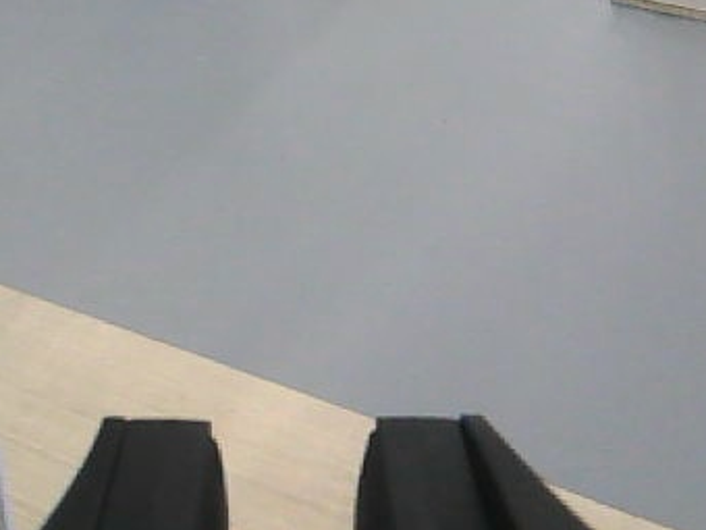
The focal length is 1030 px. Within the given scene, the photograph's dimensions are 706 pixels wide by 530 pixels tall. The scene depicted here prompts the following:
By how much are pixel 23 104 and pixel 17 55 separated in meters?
0.225

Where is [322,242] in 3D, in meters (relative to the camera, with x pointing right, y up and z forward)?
(-0.052, 0.041, 1.822)

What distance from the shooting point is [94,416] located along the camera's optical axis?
143.8 cm

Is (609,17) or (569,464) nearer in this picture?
(569,464)

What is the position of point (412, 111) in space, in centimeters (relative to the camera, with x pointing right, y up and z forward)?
(12.8, 33.0, 220.5)

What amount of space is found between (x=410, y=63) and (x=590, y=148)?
1.565 ft

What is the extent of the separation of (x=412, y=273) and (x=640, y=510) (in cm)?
55.1

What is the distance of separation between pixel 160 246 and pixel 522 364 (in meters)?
0.640

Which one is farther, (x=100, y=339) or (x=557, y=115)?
(x=557, y=115)

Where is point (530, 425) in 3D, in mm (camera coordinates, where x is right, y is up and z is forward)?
(258, -232, 1534)

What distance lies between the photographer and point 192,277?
1719 mm

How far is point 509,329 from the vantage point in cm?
169.4

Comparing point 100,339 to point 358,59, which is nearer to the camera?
point 100,339

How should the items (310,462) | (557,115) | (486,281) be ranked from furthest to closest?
1. (557,115)
2. (486,281)
3. (310,462)

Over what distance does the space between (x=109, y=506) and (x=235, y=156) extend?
1.956 m

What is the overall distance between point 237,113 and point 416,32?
0.586 m

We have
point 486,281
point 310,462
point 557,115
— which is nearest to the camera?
point 310,462

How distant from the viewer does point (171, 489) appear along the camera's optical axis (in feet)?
0.334

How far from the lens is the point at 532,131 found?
2180 millimetres

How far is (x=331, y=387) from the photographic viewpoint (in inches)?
60.55

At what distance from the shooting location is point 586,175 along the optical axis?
81.35 inches

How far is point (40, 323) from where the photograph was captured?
1585 mm

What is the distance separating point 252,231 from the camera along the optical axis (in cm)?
183.4
